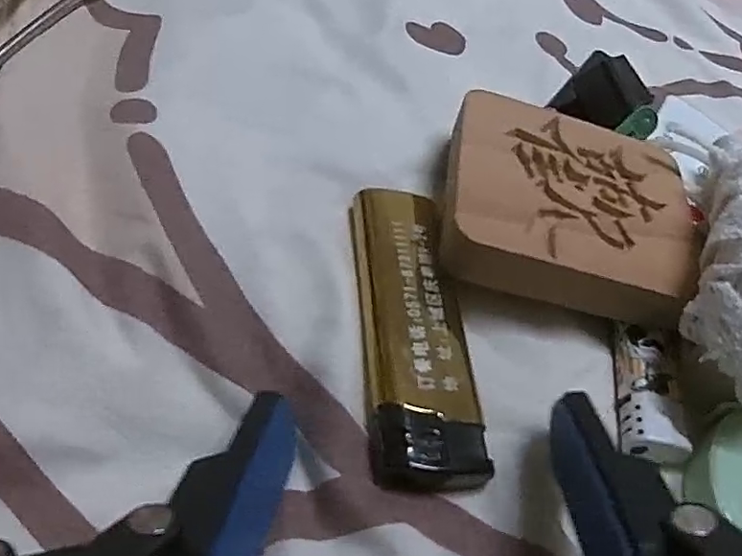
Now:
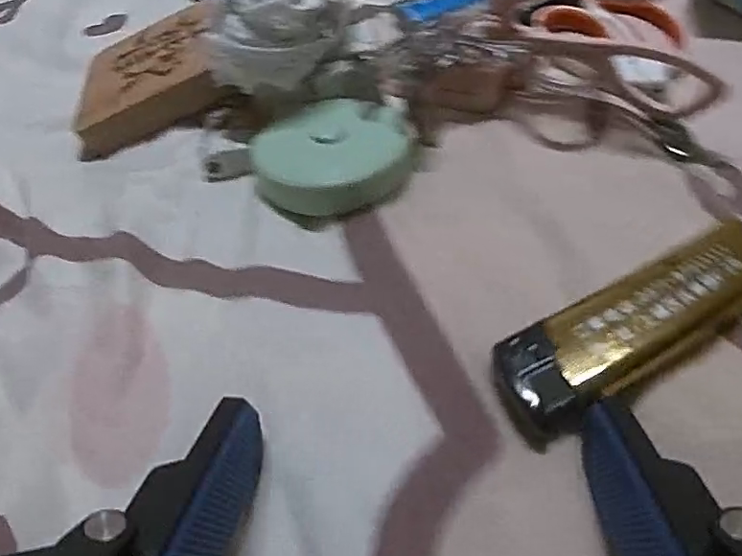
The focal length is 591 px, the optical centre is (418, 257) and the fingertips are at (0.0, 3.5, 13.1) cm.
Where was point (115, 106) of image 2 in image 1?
[527, 240]
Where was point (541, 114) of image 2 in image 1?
out of view
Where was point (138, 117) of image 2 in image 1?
[547, 281]
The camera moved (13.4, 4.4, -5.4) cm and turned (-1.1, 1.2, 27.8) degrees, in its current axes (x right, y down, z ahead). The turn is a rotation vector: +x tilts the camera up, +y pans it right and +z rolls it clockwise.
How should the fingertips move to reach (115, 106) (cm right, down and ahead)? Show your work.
Same point in image 1: (527, 240)
Lens distortion: too large to triangulate
Estimated depth ~ 19.9 cm
Right of the camera ~ -11.6 cm
Down from the camera ~ -5.8 cm
Offset = (right, down, depth) - fingertips = (-11.6, -5.8, 19.9) - (0.0, 3.5, 13.1) = (-11.6, -9.3, 6.8) cm
Between the fingers? no
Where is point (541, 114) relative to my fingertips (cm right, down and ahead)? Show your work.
Same point in image 1: out of view, so can't triangulate
Estimated depth ~ 19.2 cm
Right of the camera ~ 4.1 cm
Down from the camera ~ -4.8 cm
Offset = (right, down, depth) - fingertips = (4.1, -4.8, 19.2) - (0.0, 3.5, 13.1) = (4.1, -8.3, 6.1) cm
Between the fingers? no
